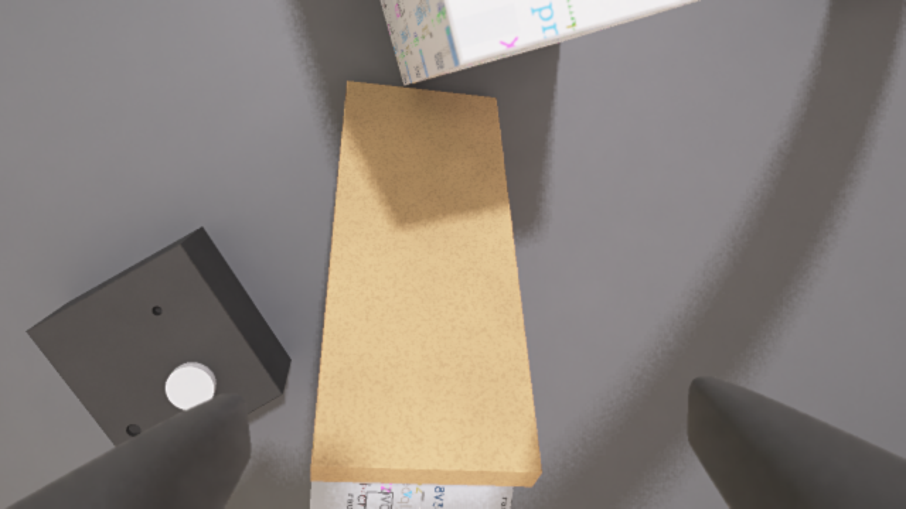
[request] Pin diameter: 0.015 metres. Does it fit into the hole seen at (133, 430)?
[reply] No.
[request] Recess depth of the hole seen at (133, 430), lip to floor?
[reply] 0.004 metres.
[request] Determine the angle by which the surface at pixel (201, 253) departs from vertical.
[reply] 0 deg.
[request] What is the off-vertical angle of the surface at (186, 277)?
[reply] 90 deg.
